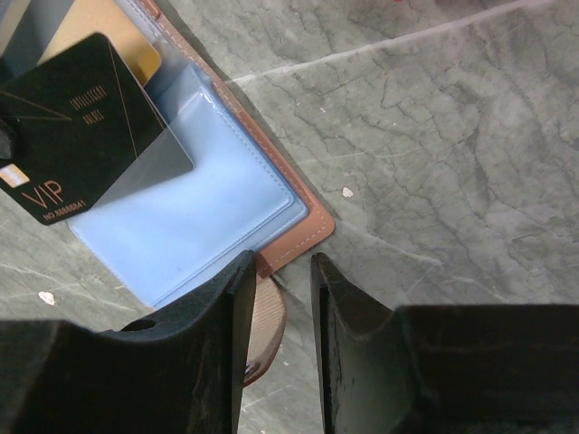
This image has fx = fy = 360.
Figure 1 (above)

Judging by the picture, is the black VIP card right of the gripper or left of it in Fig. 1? Left.
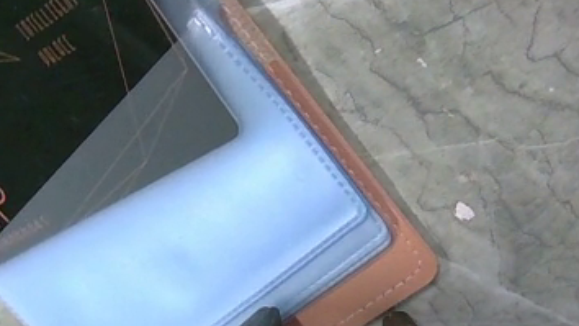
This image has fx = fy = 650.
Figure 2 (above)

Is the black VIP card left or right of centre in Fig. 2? Left.
